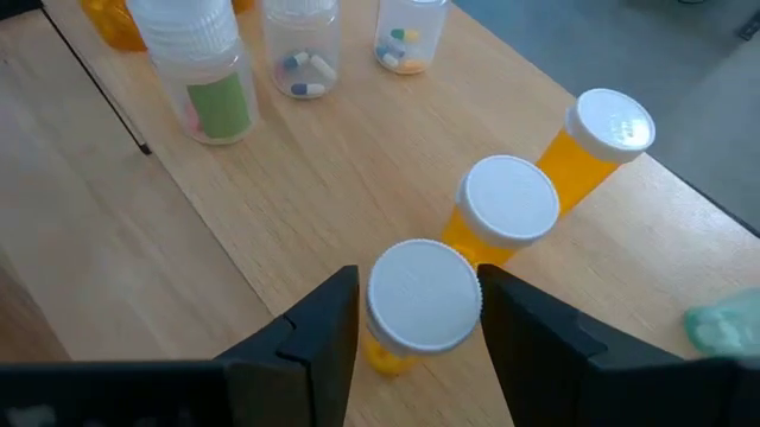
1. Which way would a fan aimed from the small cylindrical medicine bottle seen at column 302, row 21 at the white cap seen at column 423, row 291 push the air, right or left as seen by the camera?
right
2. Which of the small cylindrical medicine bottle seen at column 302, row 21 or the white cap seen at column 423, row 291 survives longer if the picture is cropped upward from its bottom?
the small cylindrical medicine bottle
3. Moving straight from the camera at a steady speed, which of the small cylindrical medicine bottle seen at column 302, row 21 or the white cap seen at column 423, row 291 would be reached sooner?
the white cap
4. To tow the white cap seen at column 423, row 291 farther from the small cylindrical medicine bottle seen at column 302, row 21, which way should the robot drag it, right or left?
right
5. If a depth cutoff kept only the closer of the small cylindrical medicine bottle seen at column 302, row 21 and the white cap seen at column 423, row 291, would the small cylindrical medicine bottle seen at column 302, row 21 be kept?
no
